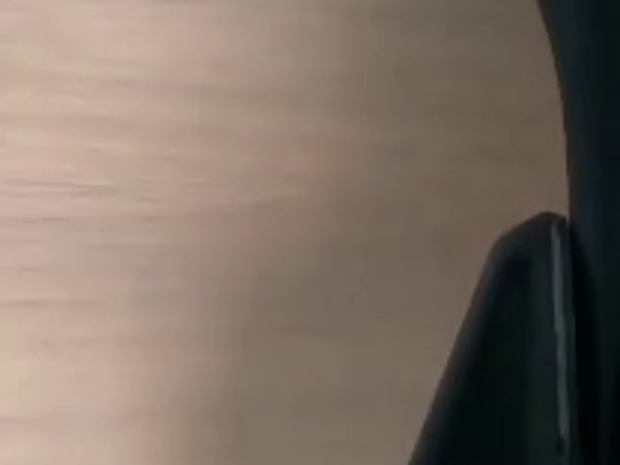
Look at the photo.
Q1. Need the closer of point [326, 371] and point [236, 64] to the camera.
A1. point [326, 371]

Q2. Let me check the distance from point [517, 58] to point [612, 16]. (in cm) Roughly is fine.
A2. 4 cm

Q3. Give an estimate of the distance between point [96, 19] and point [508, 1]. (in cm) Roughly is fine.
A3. 7 cm

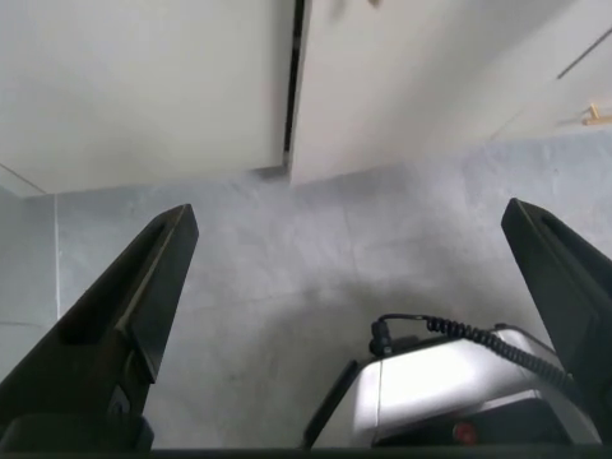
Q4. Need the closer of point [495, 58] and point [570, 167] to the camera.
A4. point [495, 58]

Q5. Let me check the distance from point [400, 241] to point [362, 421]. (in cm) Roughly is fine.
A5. 37 cm

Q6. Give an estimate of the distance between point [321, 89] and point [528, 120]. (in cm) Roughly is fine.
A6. 42 cm

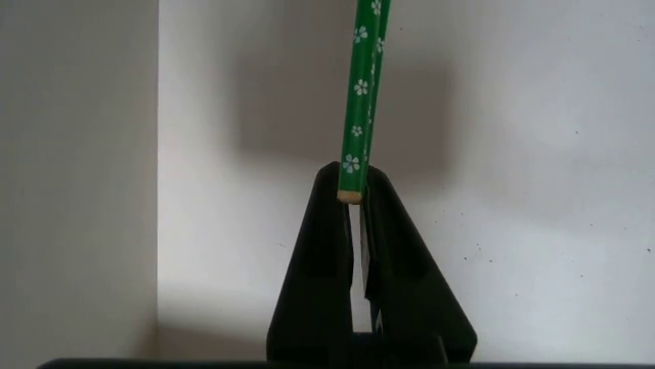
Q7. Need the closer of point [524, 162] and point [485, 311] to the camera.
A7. point [524, 162]

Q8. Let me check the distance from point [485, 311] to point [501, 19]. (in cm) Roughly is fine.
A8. 13 cm

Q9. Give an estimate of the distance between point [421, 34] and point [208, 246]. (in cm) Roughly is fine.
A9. 14 cm

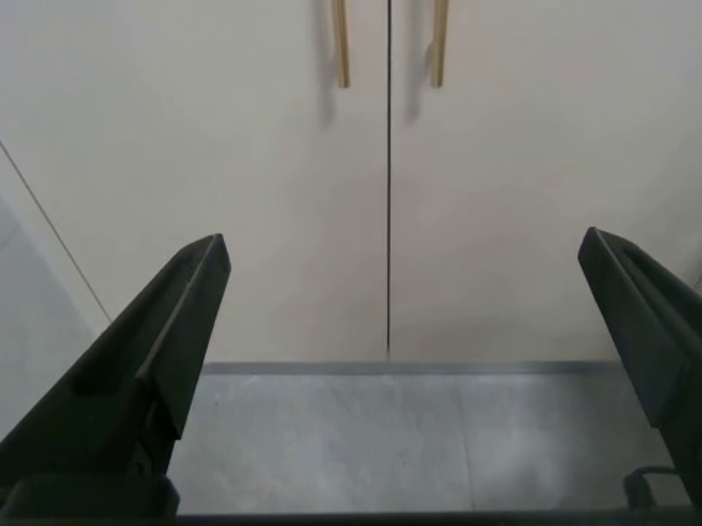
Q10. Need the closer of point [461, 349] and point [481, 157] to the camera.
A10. point [481, 157]

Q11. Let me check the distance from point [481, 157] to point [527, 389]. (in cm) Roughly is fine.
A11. 46 cm

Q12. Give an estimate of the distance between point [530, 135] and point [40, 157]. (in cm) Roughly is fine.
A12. 47 cm

